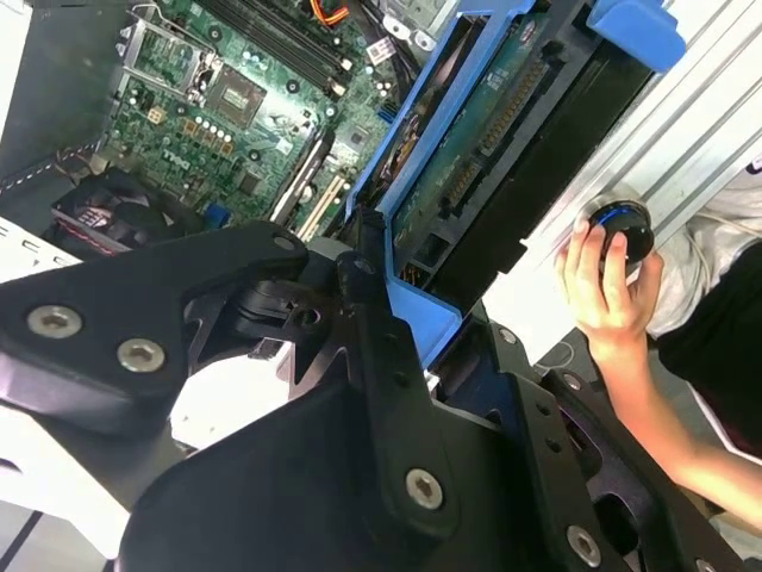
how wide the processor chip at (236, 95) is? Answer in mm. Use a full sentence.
For the processor chip at (236, 95), the width is 41 mm.
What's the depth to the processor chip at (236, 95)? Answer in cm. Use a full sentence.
The range from the camera to the processor chip at (236, 95) is 41.8 cm.
